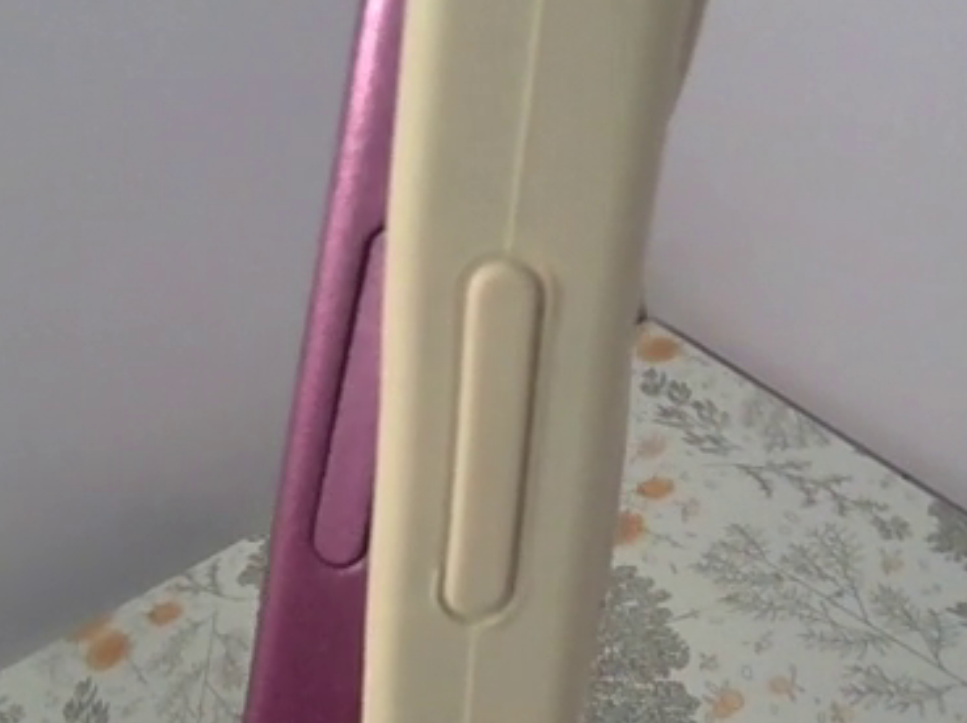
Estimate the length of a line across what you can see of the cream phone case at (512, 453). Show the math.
True size ~ 1.2 cm
Endpoints: (380, 431), (620, 471)
Size in the image = sqrt((620 - 380)**2 + (471 - 431)**2) = 243 px
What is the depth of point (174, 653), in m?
0.657
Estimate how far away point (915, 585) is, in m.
0.564
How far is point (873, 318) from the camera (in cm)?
59.6
